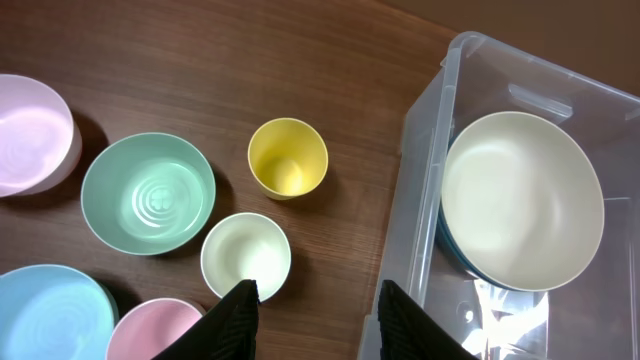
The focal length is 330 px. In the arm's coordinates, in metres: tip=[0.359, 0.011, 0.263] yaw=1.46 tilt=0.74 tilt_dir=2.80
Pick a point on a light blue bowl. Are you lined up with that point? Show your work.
Light blue bowl: pixel (58, 311)
Going straight down, the gripper lands at: (270, 275)
Error right in the image ≈ -0.200 m
Error up in the image ≈ -0.035 m
Image right, in the arm's axes = (cos(yaw), sin(yaw)) = (cos(1.46), sin(1.46)) = (0.111, 0.994)
Image up, in the arm's axes = (-sin(yaw), cos(yaw)) = (-0.994, 0.111)
Move = error right × image right + error up × image up = -0.200 × (0.111, 0.994) + (-0.035) × (-0.994, 0.111) = (0.013, -0.203) m
Target = tip + move = (0.359, 0.011) + (0.013, -0.203) = (0.372, -0.192) m
Length of the move = √(0.013² + (-0.203)²) = 0.203 m
Lined up (within 0.02 m)? 0.203 ≥ 0.02, so no
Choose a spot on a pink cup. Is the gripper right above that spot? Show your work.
Pink cup: pixel (41, 140)
Going straight down, the gripper lands at: (270, 275)
Error right in the image ≈ -0.249 m
Error up in the image ≈ 0.137 m
Image right, in the arm's axes = (cos(yaw), sin(yaw)) = (cos(1.46), sin(1.46)) = (0.111, 0.994)
Image up, in the arm's axes = (-sin(yaw), cos(yaw)) = (-0.994, 0.111)
Move = error right × image right + error up × image up = -0.249 × (0.111, 0.994) + 0.137 × (-0.994, 0.111) = (-0.164, -0.232) m
Target = tip + move = (0.359, 0.011) + (-0.164, -0.232) = (0.195, -0.221) m
Length of the move = √((-0.164)² + (-0.232)²) = 0.284 m
Lined up (within 0.02 m)? 0.284 ≥ 0.02, so no
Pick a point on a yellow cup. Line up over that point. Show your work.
Yellow cup: pixel (287, 148)
Going straight down, the gripper lands at: (270, 275)
Error right in the image ≈ 0.013 m
Error up in the image ≈ 0.138 m
Image right, in the arm's axes = (cos(yaw), sin(yaw)) = (cos(1.46), sin(1.46)) = (0.111, 0.994)
Image up, in the arm's axes = (-sin(yaw), cos(yaw)) = (-0.994, 0.111)
Move = error right × image right + error up × image up = 0.013 × (0.111, 0.994) + 0.138 × (-0.994, 0.111) = (-0.136, 0.028) m
Target = tip + move = (0.359, 0.011) + (-0.136, 0.028) = (0.223, 0.039) m
Length of the move = √((-0.136)² + 0.028²) = 0.139 m
Already lined up (within 0.02 m)? 0.139 ≥ 0.02, so no
